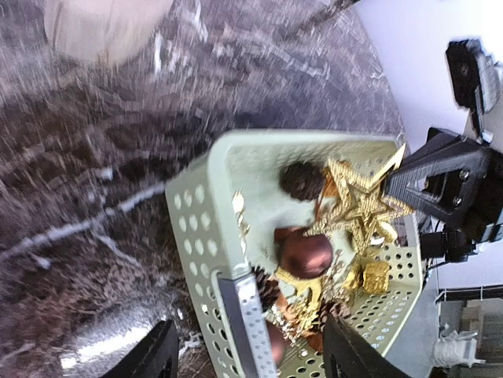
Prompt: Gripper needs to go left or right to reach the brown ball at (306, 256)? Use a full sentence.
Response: Aligning the TCP with the brown ball at (306, 256) requires a shift to the right.

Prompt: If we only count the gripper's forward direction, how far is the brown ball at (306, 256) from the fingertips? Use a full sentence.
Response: Only counting the approach direction, the brown ball at (306, 256) is forward of the fingertip plane by 111 millimetres.

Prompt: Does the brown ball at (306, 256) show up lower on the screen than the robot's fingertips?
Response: No.

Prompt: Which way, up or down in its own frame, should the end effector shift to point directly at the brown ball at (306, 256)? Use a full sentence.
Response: To aim directly at the brown ball at (306, 256), the end effector must shift, in its own frame, down.

